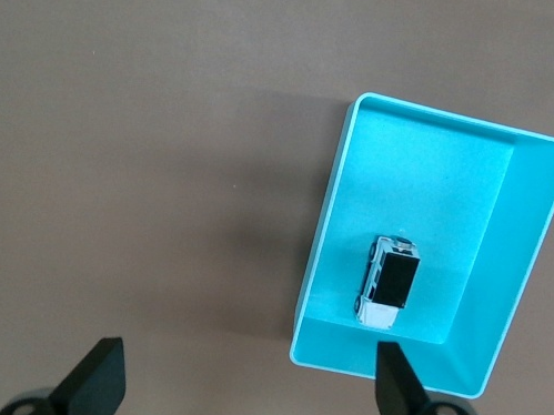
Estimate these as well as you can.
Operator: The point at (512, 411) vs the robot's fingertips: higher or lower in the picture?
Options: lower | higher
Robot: lower
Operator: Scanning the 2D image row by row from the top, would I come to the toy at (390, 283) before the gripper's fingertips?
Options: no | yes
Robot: yes
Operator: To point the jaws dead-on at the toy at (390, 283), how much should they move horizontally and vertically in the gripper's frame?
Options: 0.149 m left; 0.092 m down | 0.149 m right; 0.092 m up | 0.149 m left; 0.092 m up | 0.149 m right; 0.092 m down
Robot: 0.149 m right; 0.092 m down
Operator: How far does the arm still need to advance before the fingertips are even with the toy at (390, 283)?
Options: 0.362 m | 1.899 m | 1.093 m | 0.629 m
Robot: 0.362 m
